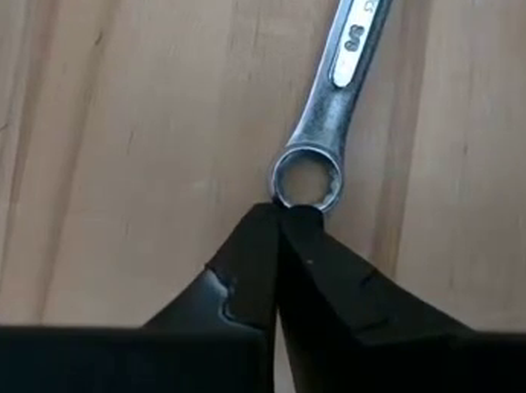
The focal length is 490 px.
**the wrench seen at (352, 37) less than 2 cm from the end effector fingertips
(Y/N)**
N.

